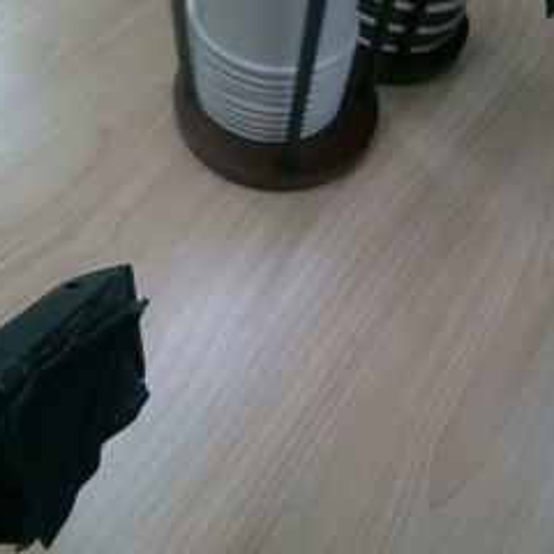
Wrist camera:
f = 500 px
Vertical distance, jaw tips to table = 0.11 m
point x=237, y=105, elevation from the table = 0.03 m
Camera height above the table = 0.21 m
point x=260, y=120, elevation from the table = 0.03 m
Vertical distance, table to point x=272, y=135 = 0.02 m
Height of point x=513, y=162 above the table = 0.00 m
